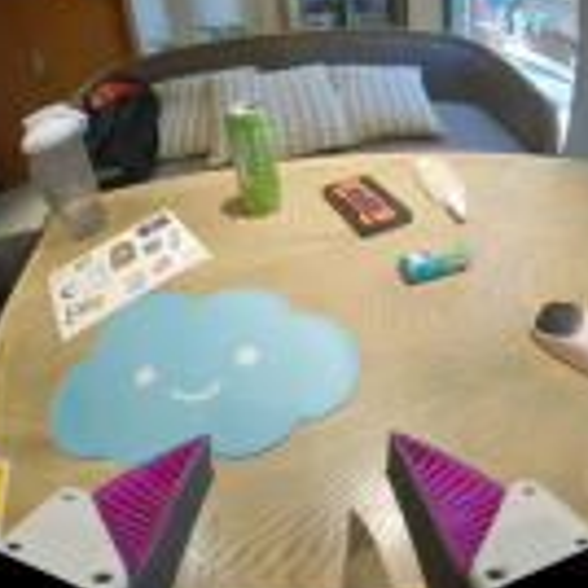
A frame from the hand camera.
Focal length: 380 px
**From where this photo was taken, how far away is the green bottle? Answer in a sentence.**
The range from the camera to the green bottle is 18.1 inches.

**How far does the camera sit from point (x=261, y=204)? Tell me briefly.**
The camera sees point (x=261, y=204) at a depth of 20.2 inches.

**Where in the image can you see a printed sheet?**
(x=129, y=265)

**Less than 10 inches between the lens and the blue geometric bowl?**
I can't spot any blue geometric bowl.

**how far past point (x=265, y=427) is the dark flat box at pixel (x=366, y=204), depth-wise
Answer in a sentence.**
From the camera, the dark flat box at pixel (x=366, y=204) is more distant than point (x=265, y=427) by 7.6 inches.

